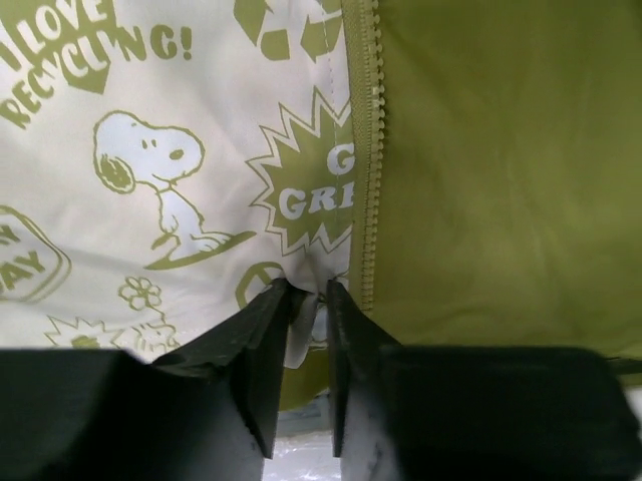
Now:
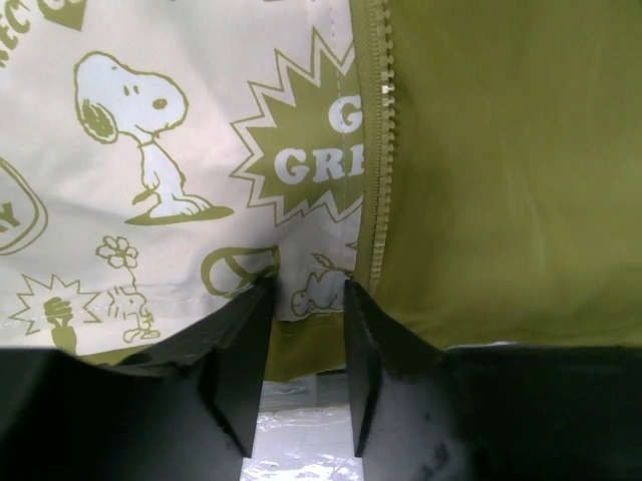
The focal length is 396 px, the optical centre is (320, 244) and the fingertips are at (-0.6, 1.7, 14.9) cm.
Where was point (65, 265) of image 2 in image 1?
[86, 307]
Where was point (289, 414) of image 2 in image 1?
[303, 438]
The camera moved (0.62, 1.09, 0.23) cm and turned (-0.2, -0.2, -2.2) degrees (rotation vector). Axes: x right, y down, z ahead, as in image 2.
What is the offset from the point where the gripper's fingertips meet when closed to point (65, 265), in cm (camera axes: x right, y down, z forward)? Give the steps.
Same point in image 1: (86, 307)
Lens distortion: small
Corrected for the turn = (86, 307) rotated by (0.2, 0.2, 2.2) degrees = (86, 296)
Shift in y = 296 − 265 = 31 px
Pixels from centre = 296 − 244 = 52 px
Depth = (focal length × move down − pixels from centre × move ahead) ÷ shift = (396 × 1.09 − 52 × 0.23) ÷ 31 = (431.64 − 11.96) ÷ 31 = 419.68 ÷ 31 = 13.5 cm
Right of the camera = (x − centre x) × depth ÷ focal length = (65 − 320) × 13.5 ÷ 396 = -8.7 cm
Down from the camera = (y − centre y) × depth ÷ focal length = (265 − 244) × 13.5 ÷ 396 = 0.7 cm
Offset = (right, down, depth) − fingertips = (-8.7, 0.7, 13.5) − (-0.6, 1.7, 14.9) = (-8.1, -1.0, -1.4) cm
If I closed now, would that point be between the fingertips? no
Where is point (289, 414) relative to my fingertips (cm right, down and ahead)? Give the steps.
Same point in image 1: (303, 438)
Lens distortion: small
Corrected for the turn = (303, 438) rotated by (0.2, 0.2, 2.2) degrees = (297, 435)
Shift in y = 435 − 414 = 21 px
Pixels from centre = 435 − 244 = 191 px
Depth = (focal length × move down − pixels from centre × move ahead) ÷ shift = (396 × 1.09 − 191 × 0.23) ÷ 21 = (431.64 − 43.93) ÷ 21 = 387.71 ÷ 21 = 18.5 cm
Right of the camera = (x − centre x) × depth ÷ focal length = (289 − 320) × 18.5 ÷ 396 = -1.4 cm
Down from the camera = (y − centre y) × depth ÷ focal length = (414 − 244) × 18.5 ÷ 396 = 7.9 cm
Offset = (right, down, depth) − fingertips = (-1.4, 7.9, 18.5) − (-0.6, 1.7, 14.9) = (-0.8, 6.2, 3.6) cm
If I closed now, would that point be between the fingertips? no
